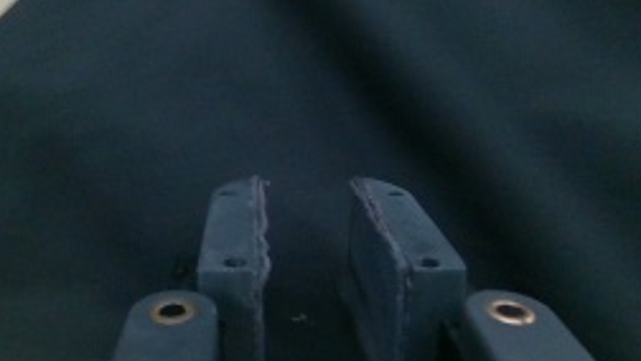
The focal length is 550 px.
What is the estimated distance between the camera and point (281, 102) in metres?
0.175

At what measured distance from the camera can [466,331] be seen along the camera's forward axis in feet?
0.229

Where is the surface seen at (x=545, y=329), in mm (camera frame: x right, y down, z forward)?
(26, 18, 68)

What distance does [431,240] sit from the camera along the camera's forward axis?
3.28 inches

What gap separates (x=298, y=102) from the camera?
0.576 feet

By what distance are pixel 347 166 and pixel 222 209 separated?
3.14 inches

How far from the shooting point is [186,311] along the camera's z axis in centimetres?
6.8

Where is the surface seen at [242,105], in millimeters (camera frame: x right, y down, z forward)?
(-25, -24, 173)

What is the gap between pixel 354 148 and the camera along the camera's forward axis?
17.0 centimetres

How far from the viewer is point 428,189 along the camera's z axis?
16.3cm

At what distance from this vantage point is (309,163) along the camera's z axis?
0.549ft

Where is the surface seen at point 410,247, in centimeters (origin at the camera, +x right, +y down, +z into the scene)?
(1.3, 1.0, 8.1)

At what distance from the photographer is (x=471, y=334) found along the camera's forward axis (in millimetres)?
68
